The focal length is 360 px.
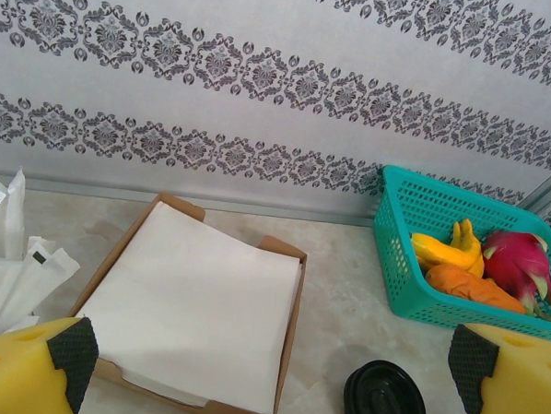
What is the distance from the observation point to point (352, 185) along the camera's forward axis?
635 millimetres

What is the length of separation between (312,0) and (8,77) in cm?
35.2

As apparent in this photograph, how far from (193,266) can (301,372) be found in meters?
0.176

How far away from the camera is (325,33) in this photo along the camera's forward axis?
0.432 meters

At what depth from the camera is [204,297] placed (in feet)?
1.298

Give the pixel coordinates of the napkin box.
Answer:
(194, 305)

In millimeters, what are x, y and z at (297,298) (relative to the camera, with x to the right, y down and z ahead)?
(25, 107, 427)

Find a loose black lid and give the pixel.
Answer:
(384, 400)

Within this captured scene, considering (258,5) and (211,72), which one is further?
(211,72)

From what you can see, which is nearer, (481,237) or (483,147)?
(483,147)

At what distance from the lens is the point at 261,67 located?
1.469 ft

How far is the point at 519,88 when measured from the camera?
0.547 meters

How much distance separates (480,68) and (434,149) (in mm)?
143

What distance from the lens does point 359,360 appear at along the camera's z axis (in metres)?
0.459

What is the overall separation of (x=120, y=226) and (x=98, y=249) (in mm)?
45

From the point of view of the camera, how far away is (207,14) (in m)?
0.391

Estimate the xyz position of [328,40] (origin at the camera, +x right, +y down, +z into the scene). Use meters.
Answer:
(0.064, -0.202, 0.438)

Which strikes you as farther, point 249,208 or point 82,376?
point 249,208

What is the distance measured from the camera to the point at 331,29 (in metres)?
0.429
